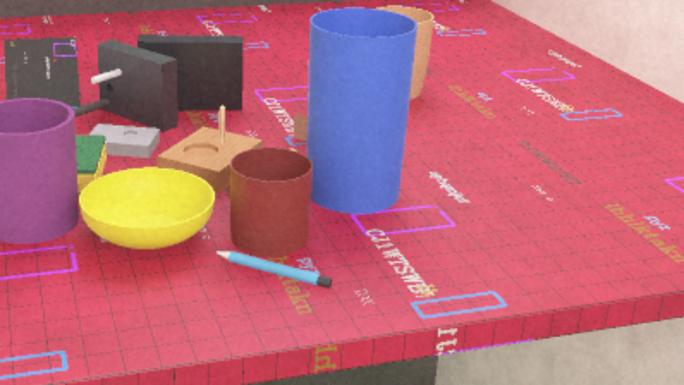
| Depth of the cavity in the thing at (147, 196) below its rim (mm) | 36 |
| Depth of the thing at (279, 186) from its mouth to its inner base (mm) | 75 |
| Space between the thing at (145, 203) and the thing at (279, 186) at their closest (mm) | 14 |
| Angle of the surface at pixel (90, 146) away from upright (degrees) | 89 |
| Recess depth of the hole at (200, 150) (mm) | 5 |
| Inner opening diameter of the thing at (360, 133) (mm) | 101 |
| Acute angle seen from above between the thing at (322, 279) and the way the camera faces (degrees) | 70 |
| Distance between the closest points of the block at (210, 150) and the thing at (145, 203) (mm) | 49 |
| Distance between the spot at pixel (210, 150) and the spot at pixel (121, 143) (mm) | 104 |
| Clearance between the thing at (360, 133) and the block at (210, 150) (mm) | 69 |
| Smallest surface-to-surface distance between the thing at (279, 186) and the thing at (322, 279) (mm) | 15 |
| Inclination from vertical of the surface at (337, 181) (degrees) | 1 |
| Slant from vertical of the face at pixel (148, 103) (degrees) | 0 |
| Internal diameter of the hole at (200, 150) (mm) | 38 |
